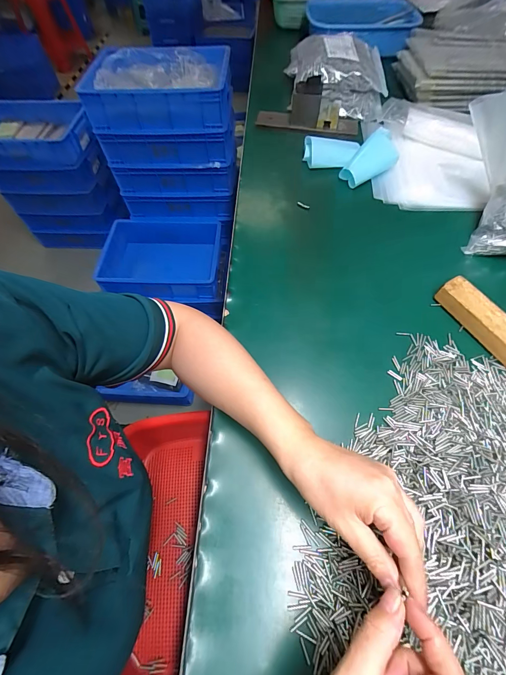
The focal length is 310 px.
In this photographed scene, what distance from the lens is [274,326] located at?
0.41 metres

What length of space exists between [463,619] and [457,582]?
24mm

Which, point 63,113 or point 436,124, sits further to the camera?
point 63,113

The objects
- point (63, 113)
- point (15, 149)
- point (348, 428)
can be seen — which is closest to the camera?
point (348, 428)

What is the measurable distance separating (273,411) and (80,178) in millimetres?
1368

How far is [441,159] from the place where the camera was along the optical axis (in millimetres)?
588

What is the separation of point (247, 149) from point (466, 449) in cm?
62.1

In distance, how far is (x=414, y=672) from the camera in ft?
0.61

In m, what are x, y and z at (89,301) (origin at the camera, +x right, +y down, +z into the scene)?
(-0.148, -0.032, 0.279)

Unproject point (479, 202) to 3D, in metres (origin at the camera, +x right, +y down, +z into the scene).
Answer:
(0.382, -0.227, 0.521)

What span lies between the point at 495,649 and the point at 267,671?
175 mm

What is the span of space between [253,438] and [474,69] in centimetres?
83.9

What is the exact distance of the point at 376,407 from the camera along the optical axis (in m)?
0.35

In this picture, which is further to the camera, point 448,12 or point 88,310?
point 448,12

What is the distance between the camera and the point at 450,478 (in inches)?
11.74

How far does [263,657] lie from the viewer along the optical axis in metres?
0.25

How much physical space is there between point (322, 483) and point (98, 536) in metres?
0.17

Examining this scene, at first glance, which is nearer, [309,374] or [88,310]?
[88,310]

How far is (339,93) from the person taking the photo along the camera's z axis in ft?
2.16

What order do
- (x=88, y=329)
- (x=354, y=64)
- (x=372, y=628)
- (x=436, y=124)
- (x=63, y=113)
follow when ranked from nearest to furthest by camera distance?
(x=372, y=628)
(x=88, y=329)
(x=436, y=124)
(x=354, y=64)
(x=63, y=113)

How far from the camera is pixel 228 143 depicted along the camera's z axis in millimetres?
956

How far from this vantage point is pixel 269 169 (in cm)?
59.2

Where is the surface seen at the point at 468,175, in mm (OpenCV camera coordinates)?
(396, -297, 568)
